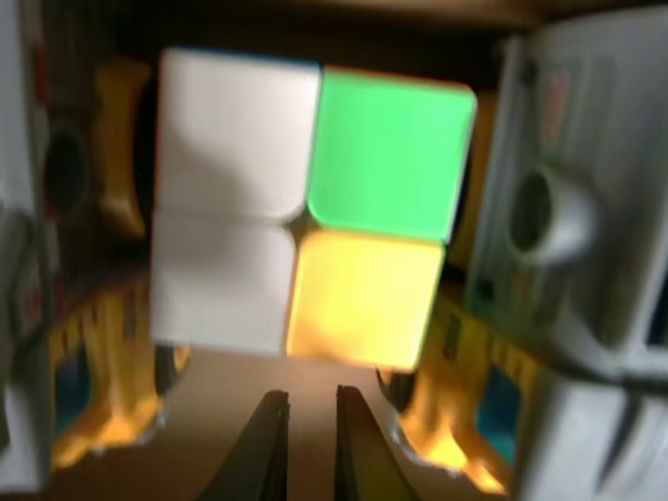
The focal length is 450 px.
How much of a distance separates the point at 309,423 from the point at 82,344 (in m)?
0.085

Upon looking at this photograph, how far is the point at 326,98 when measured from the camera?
0.071 meters

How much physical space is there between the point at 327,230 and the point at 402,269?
15 mm

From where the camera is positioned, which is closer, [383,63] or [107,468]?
[383,63]

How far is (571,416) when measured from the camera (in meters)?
0.070

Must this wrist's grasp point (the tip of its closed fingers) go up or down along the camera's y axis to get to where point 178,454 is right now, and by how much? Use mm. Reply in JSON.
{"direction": "down", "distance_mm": 32}

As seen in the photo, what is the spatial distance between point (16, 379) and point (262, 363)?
83 millimetres

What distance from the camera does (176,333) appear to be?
0.257 feet

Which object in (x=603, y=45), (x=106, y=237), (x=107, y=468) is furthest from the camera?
(x=107, y=468)

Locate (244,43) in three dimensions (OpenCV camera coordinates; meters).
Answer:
(-0.020, -0.046, 0.099)

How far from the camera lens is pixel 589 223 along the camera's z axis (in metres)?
0.066

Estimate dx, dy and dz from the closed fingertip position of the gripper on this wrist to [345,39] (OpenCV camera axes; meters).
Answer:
(0.010, -0.082, 0.007)

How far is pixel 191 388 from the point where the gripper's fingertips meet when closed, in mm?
56

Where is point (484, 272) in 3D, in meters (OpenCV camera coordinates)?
(0.028, 0.004, 0.085)

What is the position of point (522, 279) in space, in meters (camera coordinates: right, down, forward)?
(0.031, 0.005, 0.077)

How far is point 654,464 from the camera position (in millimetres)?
72

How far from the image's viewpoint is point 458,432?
95 millimetres

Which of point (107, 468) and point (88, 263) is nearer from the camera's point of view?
point (88, 263)

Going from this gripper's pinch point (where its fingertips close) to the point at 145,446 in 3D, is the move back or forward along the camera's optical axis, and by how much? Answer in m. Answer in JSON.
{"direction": "forward", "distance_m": 0.046}

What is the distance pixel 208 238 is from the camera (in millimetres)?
75

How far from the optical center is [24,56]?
5.3 cm

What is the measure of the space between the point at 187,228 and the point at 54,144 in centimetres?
2.3

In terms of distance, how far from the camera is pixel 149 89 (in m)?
0.085

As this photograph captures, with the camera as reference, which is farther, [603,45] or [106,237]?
[106,237]

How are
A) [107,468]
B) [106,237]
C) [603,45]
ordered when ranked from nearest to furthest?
[603,45]
[106,237]
[107,468]

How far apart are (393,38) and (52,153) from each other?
0.074 metres
